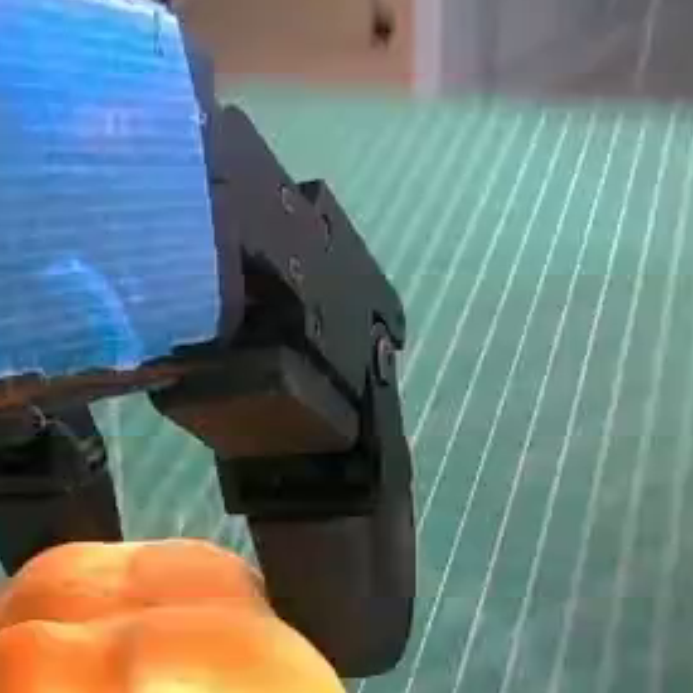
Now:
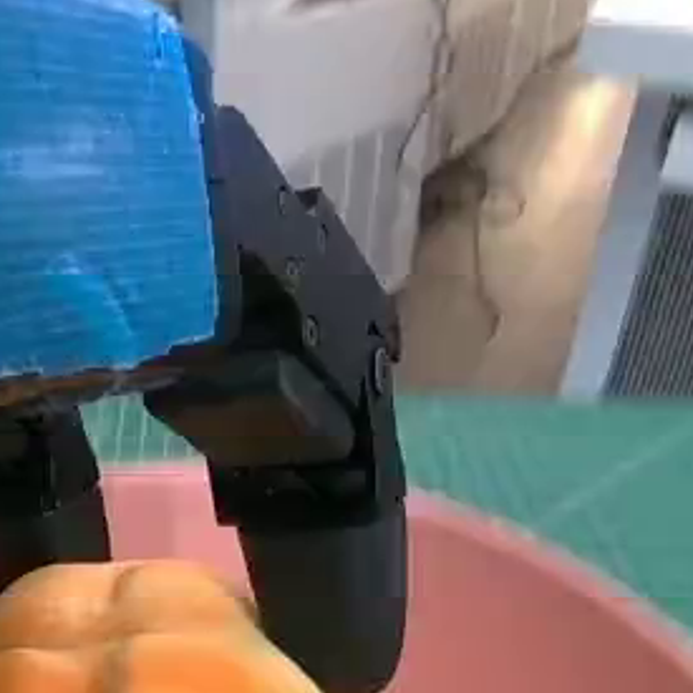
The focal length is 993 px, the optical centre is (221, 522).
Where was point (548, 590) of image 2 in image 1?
out of view
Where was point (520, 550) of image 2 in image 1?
out of view
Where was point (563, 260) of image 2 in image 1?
out of view
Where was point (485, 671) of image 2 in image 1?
out of view
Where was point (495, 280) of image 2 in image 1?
out of view
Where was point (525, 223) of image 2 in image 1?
out of view
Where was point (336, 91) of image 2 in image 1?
out of view
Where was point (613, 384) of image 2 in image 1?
out of view
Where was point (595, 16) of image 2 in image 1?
out of view
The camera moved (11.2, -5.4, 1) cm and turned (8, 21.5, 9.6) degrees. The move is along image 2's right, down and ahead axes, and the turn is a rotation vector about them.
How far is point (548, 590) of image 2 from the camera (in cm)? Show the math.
Match in image 1: out of view, so can't triangulate
Estimated depth ≈ 20.1 cm
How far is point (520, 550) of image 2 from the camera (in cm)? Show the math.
Match in image 1: out of view, so can't triangulate
Estimated depth ≈ 20.5 cm
